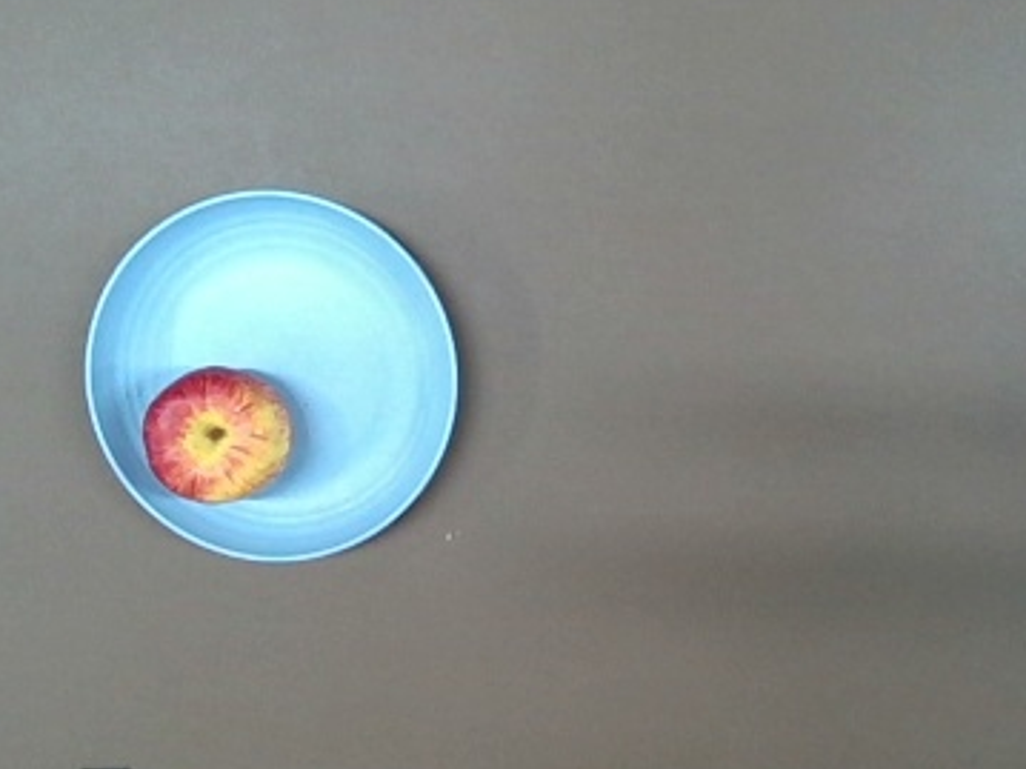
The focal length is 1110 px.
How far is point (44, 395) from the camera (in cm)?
61.5
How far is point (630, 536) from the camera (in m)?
0.627
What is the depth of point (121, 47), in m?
0.588
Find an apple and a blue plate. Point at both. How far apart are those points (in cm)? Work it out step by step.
Apple: at (218, 427), depth: about 55.8 cm
Blue plate: at (281, 284), depth: about 60.2 cm
Difference in the image plane: about 8.0 cm
Depth difference = 60.2 - 55.8 = 4.4 cm
Straight-line distance = sqrt(difference in the image plane^2 + depth difference^2) = sqrt(8.0^2 + 4.4^2) = 9.1 cm
